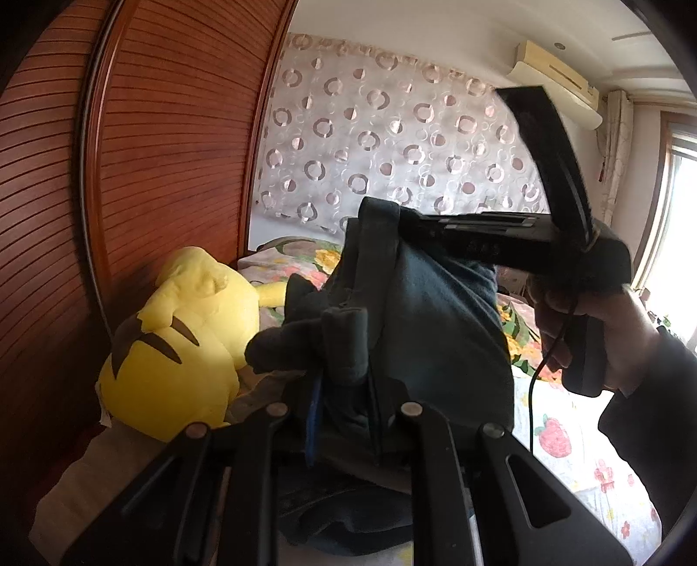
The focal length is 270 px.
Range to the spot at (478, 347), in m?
Around 0.156 meters
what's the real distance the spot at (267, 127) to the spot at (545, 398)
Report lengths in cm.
Around 209.2 centimeters
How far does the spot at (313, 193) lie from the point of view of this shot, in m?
Around 1.862 meters
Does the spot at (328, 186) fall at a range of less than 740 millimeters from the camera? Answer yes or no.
No
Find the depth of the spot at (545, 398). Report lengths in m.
Around 0.299 meters
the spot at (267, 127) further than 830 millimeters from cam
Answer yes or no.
Yes
